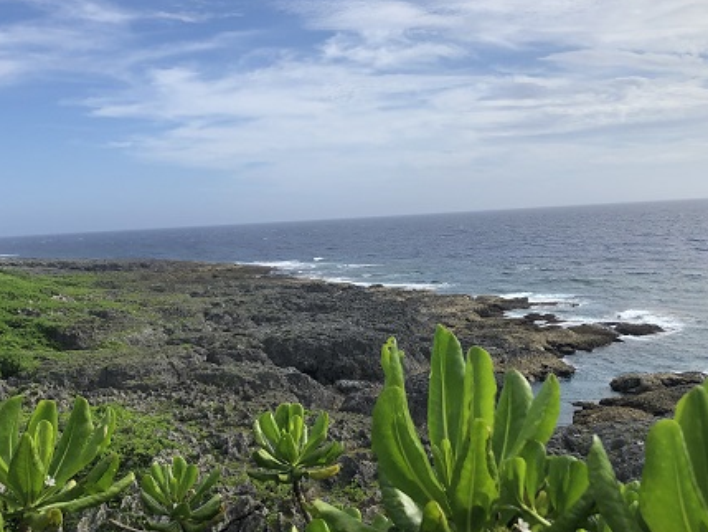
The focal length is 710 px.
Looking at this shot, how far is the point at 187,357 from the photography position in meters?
16.9

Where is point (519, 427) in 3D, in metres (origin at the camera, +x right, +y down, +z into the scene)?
(0.25, 0.25, 1.08)

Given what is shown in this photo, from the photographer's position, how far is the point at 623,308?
3417 centimetres

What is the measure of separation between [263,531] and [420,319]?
1982cm

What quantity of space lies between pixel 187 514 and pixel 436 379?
1.81 metres

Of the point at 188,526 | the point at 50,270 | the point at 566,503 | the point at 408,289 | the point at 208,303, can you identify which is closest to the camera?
the point at 566,503

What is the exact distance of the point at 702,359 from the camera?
23377 mm

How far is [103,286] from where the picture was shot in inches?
1335

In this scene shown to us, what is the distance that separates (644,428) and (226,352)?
1003 cm

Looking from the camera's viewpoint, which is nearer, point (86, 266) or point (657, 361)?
point (657, 361)

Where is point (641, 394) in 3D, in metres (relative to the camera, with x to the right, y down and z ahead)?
(7.75, 3.46, 18.89)

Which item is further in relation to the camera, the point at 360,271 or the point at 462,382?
the point at 360,271

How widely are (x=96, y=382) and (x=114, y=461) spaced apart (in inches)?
514

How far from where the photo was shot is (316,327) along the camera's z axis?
22.1m

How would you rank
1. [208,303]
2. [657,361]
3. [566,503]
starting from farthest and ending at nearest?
1. [208,303]
2. [657,361]
3. [566,503]

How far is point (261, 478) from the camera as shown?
2789 millimetres

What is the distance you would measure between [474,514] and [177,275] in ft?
145

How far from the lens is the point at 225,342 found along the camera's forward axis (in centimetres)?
1949

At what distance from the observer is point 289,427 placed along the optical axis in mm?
2842

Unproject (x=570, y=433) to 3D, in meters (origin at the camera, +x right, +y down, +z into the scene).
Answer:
(4.43, 3.43, 14.35)

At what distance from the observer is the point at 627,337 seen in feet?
89.8

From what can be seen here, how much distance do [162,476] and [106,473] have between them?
2.82 feet
